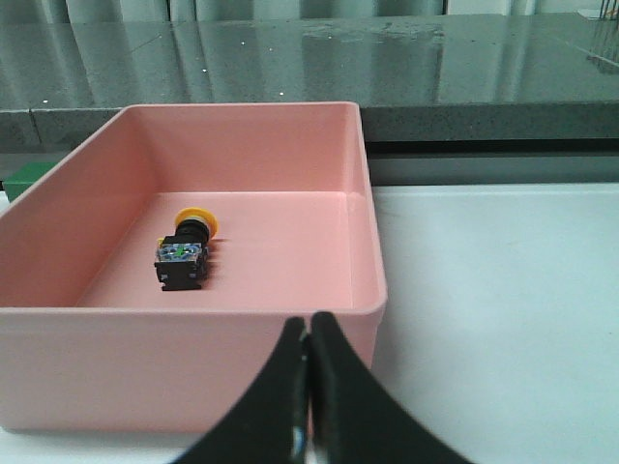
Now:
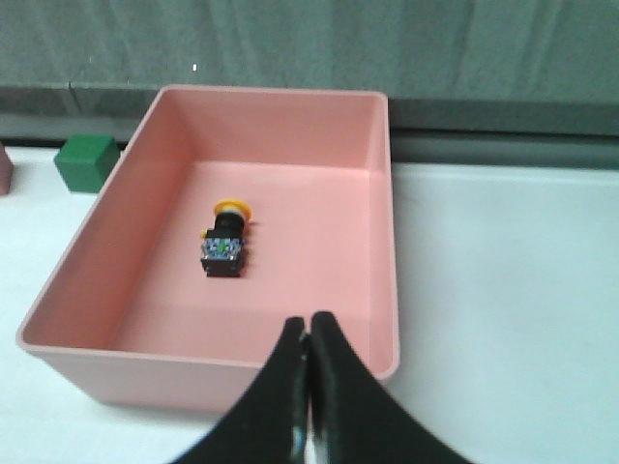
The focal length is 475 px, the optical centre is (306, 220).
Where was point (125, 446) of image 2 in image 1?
out of view
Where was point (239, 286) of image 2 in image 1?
[200, 297]
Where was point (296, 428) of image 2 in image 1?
on the gripper
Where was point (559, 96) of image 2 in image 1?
[532, 101]
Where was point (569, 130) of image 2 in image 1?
[547, 136]
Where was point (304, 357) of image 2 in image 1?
on the gripper
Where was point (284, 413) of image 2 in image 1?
on the gripper
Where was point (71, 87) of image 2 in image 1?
[31, 112]
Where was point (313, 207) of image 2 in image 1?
[287, 222]
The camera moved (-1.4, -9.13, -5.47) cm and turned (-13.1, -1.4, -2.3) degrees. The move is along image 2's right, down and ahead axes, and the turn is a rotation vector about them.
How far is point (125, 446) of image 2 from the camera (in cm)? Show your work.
Match in image 1: out of view, so can't triangulate
Estimated depth ≈ 34.5 cm
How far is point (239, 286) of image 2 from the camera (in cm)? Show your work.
Match in image 1: (200, 297)
Lens distortion: small
With the camera's turn undone = (200, 297) rotated by (13.1, 1.4, 2.3) degrees = (212, 184)
Shift in y = 184 - 286 = -102 px
Pixels from centre = 184 - 220 = -36 px
Depth = (focal length · move down - pixels from centre · move ahead) / shift = (475 · (-9.13) - (-36) · (-5.47)) / (-102) = (-4336.75 - 196.92) / (-102) = -4533.67 / (-102) = 44.4 cm
